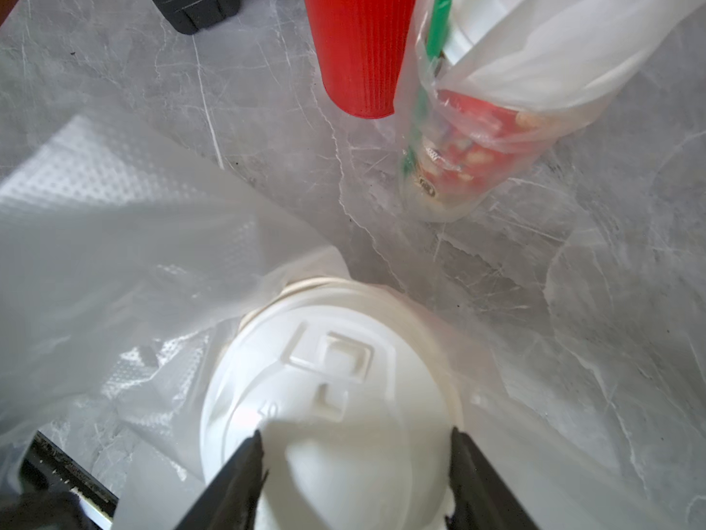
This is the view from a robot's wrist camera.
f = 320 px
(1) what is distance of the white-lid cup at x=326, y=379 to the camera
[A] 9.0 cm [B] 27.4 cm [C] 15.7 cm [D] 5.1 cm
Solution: [A] 9.0 cm
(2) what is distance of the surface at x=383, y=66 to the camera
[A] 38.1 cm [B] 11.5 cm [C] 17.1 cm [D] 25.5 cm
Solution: [D] 25.5 cm
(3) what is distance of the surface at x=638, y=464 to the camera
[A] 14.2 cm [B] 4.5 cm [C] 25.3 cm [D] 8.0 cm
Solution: [C] 25.3 cm
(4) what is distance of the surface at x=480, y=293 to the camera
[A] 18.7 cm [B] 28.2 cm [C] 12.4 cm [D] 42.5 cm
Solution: [B] 28.2 cm
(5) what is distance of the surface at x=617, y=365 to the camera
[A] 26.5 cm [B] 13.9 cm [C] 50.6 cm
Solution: [A] 26.5 cm
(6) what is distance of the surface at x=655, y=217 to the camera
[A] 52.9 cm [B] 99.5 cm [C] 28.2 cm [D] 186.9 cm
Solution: [C] 28.2 cm
